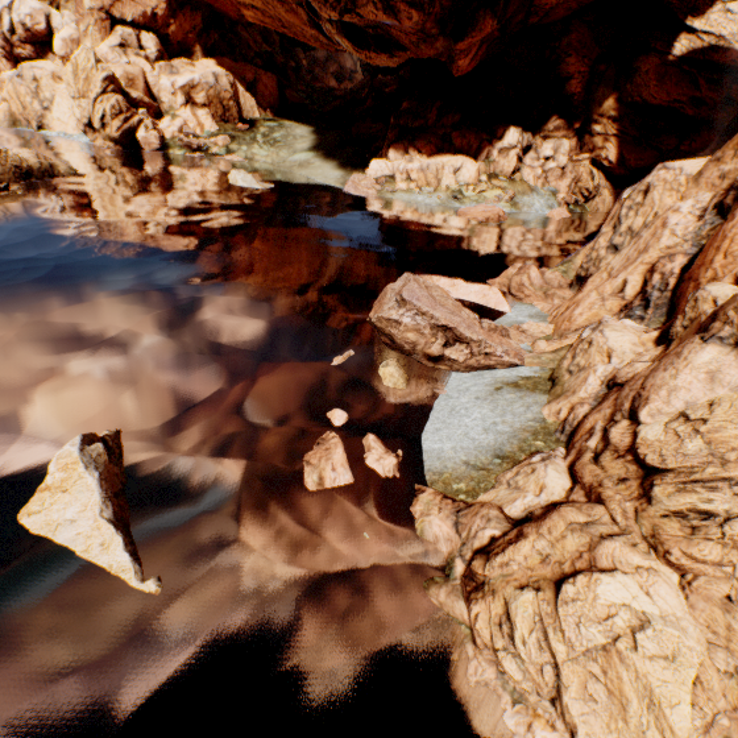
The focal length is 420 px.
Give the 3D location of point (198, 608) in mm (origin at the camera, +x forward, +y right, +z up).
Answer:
(7011, -2807, -3931)

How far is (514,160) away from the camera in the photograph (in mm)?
40820

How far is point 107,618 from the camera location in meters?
6.73

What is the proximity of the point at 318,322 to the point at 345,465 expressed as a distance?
7671 mm

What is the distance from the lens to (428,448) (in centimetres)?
1071

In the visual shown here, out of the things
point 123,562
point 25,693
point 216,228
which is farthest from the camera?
point 216,228

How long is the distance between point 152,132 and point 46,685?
51.0 m

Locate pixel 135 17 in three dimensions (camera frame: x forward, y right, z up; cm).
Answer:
(4701, -2638, 3963)

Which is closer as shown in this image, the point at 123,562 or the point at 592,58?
the point at 123,562

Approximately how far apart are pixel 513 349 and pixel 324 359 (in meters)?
6.23

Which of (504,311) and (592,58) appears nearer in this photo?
(504,311)

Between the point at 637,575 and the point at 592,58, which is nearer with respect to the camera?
the point at 637,575

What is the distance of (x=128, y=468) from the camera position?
923 centimetres

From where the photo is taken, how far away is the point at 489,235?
30507mm

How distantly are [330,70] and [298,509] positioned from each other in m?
80.3

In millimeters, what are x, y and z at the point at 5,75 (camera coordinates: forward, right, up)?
(47321, -41082, 33198)

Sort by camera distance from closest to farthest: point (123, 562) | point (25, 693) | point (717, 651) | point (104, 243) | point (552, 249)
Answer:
point (717, 651)
point (25, 693)
point (123, 562)
point (104, 243)
point (552, 249)

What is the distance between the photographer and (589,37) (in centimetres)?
3888

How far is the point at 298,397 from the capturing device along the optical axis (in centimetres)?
1197

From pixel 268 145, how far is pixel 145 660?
54487mm

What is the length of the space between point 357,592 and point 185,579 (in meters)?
3.00

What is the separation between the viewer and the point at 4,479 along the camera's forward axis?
8.66 m

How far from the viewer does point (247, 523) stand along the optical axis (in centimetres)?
839
